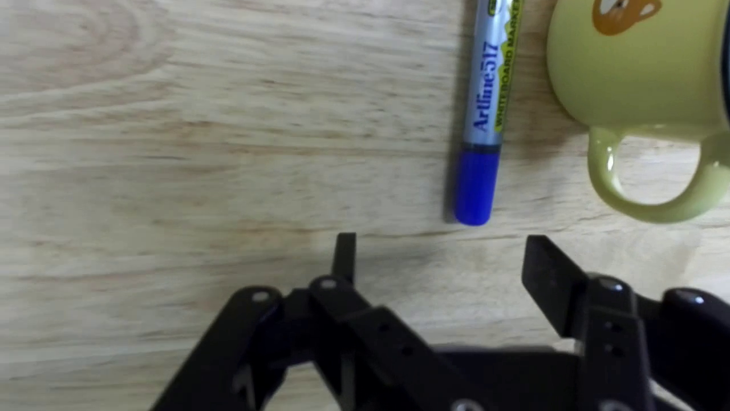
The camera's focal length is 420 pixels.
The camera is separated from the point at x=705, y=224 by 26.8 cm.
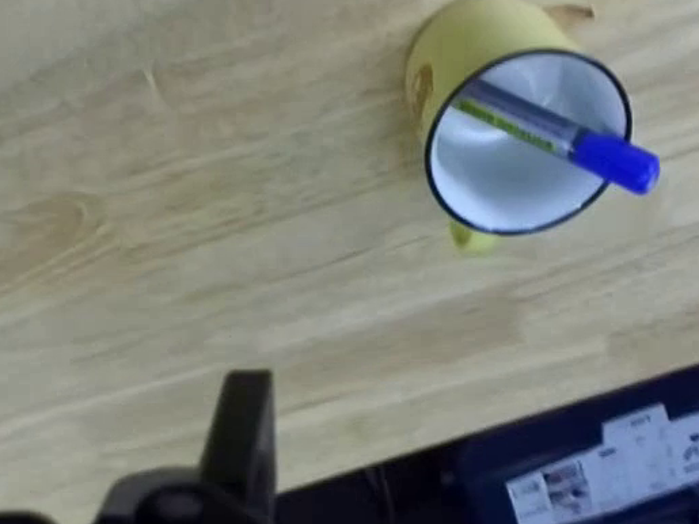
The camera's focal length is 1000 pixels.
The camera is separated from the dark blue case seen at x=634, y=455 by 106.3 cm.
